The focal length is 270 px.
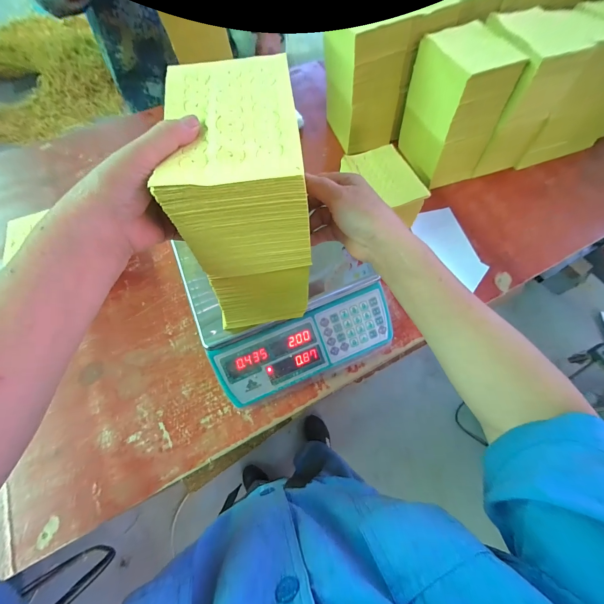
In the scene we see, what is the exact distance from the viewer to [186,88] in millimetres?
255

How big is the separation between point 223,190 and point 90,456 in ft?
1.564

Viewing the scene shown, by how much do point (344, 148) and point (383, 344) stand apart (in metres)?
0.518

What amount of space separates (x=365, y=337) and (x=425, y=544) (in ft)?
0.942

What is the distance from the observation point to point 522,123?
1.799ft

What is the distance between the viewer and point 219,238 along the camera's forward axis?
0.833ft

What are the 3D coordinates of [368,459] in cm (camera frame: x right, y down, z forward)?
(31.4, 74.1, 127.3)

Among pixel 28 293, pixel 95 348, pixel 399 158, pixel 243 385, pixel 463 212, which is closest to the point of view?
pixel 28 293

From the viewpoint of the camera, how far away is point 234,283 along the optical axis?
32.8cm

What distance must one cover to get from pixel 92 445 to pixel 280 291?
1.312 ft

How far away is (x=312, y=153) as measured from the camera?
0.704m

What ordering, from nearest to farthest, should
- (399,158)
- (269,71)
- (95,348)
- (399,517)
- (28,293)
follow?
(28,293) < (399,517) < (269,71) < (95,348) < (399,158)

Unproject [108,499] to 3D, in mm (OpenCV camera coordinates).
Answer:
(-289, 295, 403)

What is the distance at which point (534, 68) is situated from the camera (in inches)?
18.25

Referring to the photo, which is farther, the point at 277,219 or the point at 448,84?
the point at 448,84

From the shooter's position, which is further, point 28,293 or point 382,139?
point 382,139

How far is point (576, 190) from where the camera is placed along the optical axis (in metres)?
0.645

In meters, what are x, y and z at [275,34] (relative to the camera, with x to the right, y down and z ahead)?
(-0.069, -0.701, 0.707)

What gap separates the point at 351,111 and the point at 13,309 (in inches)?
26.72

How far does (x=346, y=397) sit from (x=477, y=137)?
1141 mm

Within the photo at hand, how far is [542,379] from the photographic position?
0.253m

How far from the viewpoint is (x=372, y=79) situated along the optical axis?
567mm

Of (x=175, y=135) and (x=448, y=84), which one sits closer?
(x=175, y=135)
